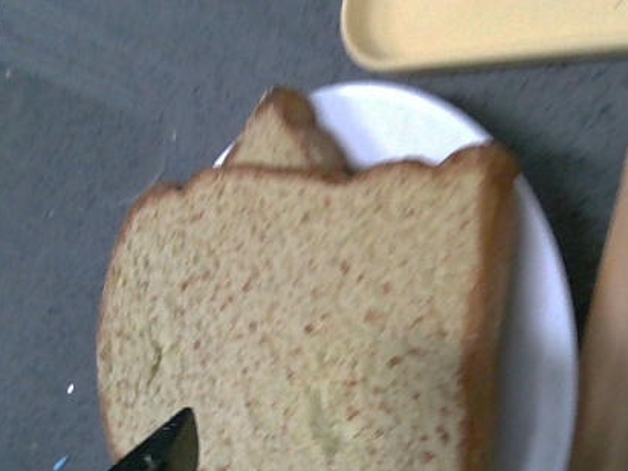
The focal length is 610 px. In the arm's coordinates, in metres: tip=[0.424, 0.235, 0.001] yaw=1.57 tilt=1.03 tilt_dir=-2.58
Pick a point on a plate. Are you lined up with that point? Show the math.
Plate: pixel (543, 329)
Spot straight below the gripper: (558, 439)
Offset right in the picture ≈ 0.000 m
Offset up in the picture ≈ 0.026 m
Picture right, in the arm's axes = (cos(yaw), sin(yaw)) = (cos(1.57), sin(1.57)) = (0.001, 1.000)
Picture up, in the arm's axes = (-sin(yaw), cos(yaw)) = (-1.000, 0.001)
Move = offset right * picture right + offset up * picture up = 0.000 * (0.001, 1.000) + 0.026 * (-1.000, 0.001) = (-0.026, 0.000) m
New position = tip + move = (0.424, 0.235) + (-0.026, 0.000) = (0.398, 0.235) m
Distance to move = sqrt((-0.026)^2 + 0.000^2) = 0.026 m
Lined up (within 0.02 m)? 0.026 >= 0.02, so no
